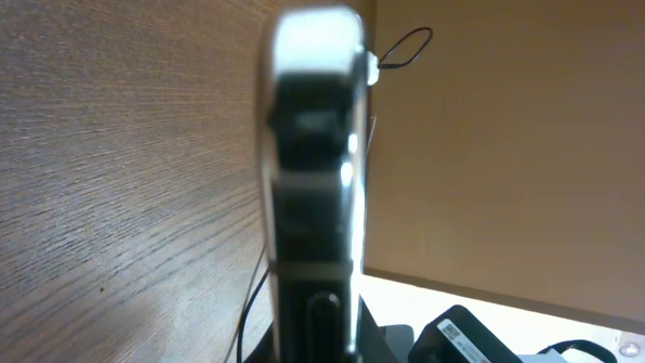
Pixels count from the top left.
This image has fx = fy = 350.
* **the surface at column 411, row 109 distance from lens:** 33.7 inches
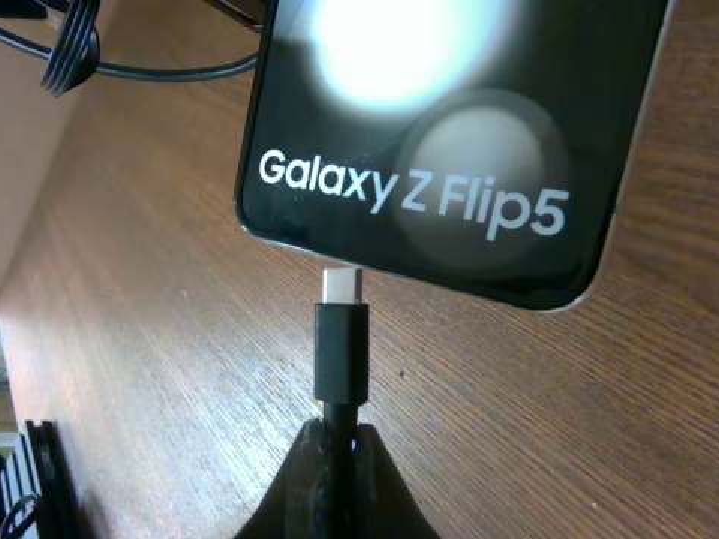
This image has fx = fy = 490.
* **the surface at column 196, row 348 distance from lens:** 11.8 inches
